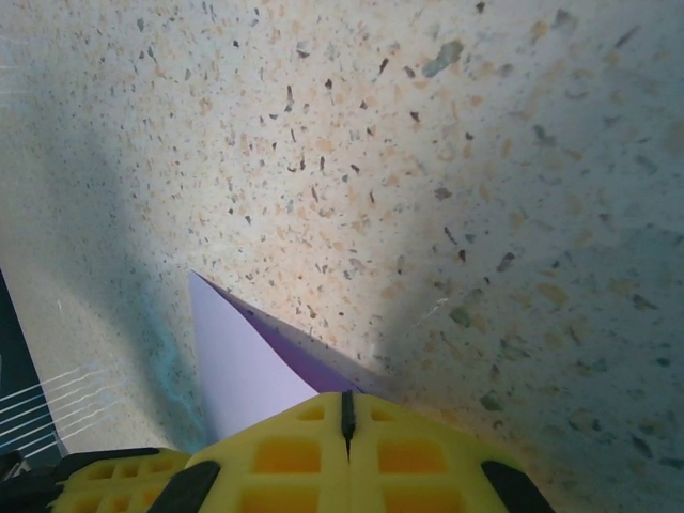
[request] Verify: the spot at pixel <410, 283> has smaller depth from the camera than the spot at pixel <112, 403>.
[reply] Yes
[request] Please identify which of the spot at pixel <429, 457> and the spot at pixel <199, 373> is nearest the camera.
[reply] The spot at pixel <429, 457>
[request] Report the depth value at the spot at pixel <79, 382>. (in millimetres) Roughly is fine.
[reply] 389 mm
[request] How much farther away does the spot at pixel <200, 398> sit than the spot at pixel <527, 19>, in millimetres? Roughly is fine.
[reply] 125 mm
